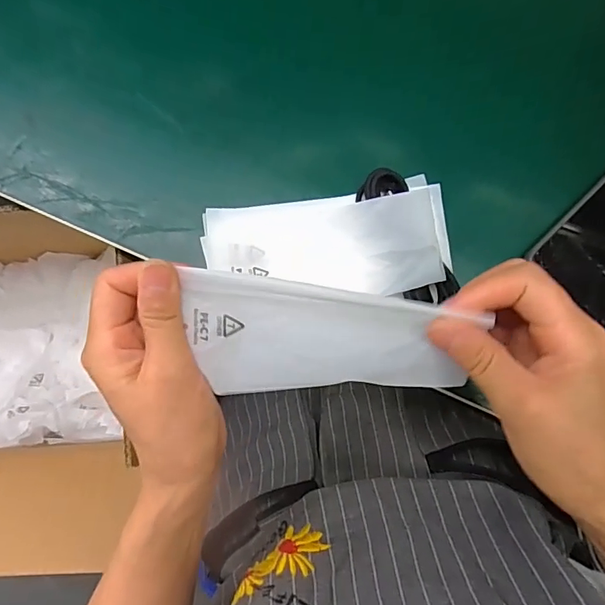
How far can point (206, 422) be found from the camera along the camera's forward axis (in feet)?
0.751

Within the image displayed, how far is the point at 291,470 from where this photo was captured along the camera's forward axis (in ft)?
1.220

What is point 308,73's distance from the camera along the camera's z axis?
26.51 inches

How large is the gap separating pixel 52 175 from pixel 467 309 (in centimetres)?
31.7

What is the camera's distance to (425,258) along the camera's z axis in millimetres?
309

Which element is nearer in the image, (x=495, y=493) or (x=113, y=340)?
(x=113, y=340)

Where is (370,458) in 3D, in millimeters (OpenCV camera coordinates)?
(50, 116, 349)

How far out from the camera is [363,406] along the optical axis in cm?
37.4

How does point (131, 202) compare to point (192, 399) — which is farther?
point (131, 202)

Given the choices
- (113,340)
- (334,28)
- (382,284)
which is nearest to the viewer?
(113,340)

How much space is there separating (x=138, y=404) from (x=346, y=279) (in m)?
0.170

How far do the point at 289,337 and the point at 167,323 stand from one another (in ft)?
0.204

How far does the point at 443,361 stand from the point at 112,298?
0.168 meters

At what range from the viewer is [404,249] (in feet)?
1.031

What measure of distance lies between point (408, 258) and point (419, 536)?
0.552 ft

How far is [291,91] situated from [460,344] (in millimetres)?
579

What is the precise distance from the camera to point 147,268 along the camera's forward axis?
0.731 feet

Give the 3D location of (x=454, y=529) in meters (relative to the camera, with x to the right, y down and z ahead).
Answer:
(0.085, 0.128, 0.264)

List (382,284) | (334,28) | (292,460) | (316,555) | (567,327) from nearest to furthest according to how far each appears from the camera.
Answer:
(567,327)
(316,555)
(382,284)
(292,460)
(334,28)

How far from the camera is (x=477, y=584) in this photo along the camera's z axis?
0.234 metres

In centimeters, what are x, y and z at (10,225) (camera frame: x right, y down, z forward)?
(-39.4, -10.4, 63.5)

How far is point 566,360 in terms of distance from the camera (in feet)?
0.675

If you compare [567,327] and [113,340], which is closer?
[567,327]
